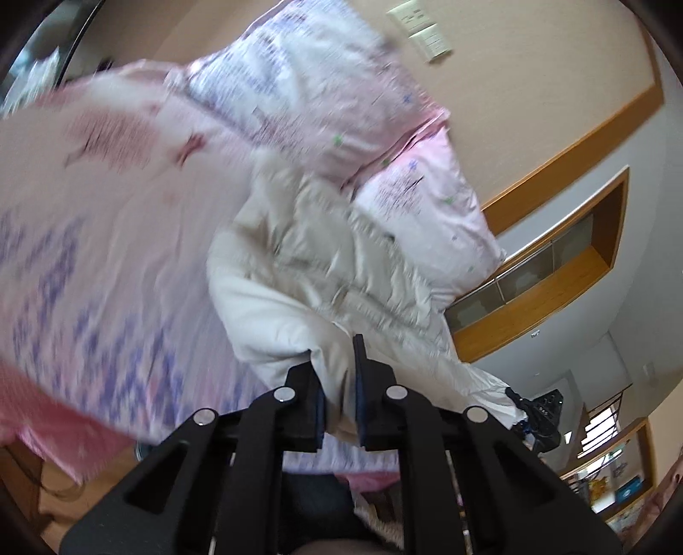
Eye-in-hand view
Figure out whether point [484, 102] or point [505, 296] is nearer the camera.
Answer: point [484, 102]
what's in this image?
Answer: A tilted wide-angle view of a bedroom, with a white puffy jacket-like garment lying on a pink and purple patterned bed by two matching pillows, and a black gripper in the foreground.
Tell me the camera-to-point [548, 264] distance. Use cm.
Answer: approx. 164.7cm
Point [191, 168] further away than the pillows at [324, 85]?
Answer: nope
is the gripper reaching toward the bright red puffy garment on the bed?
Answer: The puffy garment on the bed is white, not red.
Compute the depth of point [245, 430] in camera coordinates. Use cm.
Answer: approx. 6.1cm
